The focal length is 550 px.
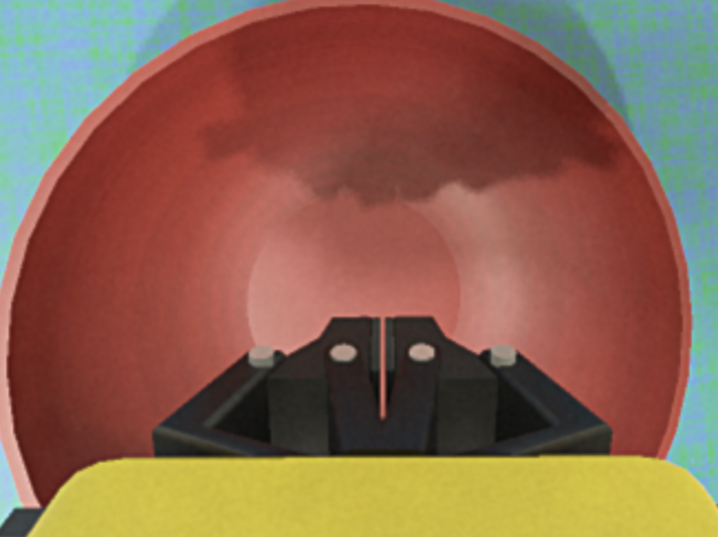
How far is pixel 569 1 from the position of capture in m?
0.182

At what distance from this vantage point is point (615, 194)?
0.156 m

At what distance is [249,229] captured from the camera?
17.9cm

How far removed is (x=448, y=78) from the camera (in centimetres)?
15.5

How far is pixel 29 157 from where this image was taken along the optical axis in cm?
17.2

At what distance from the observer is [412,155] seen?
0.584 ft

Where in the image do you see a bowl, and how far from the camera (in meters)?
(335, 214), 0.182 meters

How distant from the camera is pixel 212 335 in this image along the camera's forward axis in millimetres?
184

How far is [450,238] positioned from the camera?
0.188 metres
